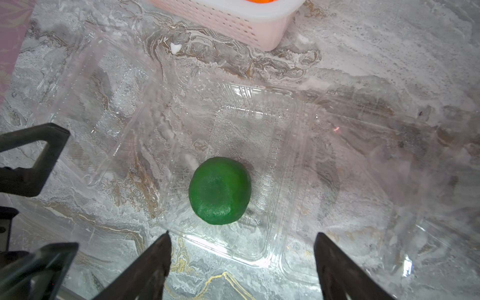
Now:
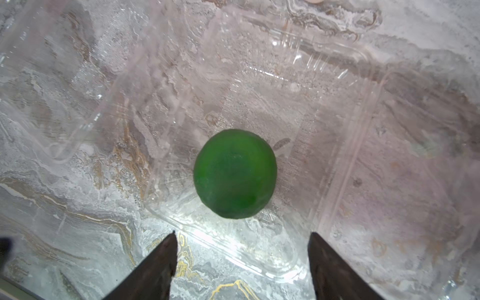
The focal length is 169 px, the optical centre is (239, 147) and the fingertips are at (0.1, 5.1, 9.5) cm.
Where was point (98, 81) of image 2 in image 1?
[115, 123]
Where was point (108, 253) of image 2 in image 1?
[126, 256]
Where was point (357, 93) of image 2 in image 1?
[306, 116]
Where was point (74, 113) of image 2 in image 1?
[98, 149]
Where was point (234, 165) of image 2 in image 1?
[216, 185]
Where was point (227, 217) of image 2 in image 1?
[213, 224]
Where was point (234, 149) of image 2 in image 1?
[215, 174]
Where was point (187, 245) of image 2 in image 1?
[185, 246]
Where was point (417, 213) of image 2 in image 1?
[361, 208]
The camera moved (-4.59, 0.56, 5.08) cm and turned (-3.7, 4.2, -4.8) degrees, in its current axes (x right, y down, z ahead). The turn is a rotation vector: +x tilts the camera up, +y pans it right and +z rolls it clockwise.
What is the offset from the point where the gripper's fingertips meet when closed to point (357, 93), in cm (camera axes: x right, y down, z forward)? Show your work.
In image 1: (306, 116)
Lens distortion: small
With the camera's turn undone = (306, 116) rotated by (3.7, -4.2, 4.8) degrees = (296, 111)
Disparity in x = 296 - 357 = -61 px
Pixels from centre = 296 - 239 = 57 px
Depth = (focal length * move right - pixels from centre * move ahead) / disparity = (169 * (-4.59) - 57 * 5.08) / (-61) = (-775.71 - 289.56) / (-61) = -1065.27 / (-61) = 17.5 cm
Right of the camera ~ 12.2 cm
Down from the camera ~ -5.2 cm
Offset = (right, down, depth) - fingertips = (12.2, -5.2, 17.5) - (0.1, 5.1, 9.5) = (12.1, -10.3, 8.0) cm
Between the fingers? no
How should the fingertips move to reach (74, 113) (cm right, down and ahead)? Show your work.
In image 1: (98, 149)
Lens distortion: small, but non-square pixels can throw off triangulation
Estimated depth ~ 21.6 cm
Right of the camera ~ -21.3 cm
Down from the camera ~ -4.0 cm
Offset = (right, down, depth) - fingertips = (-21.3, -4.0, 21.6) - (0.1, 5.1, 9.5) = (-21.4, -9.1, 12.1) cm
Between the fingers? no
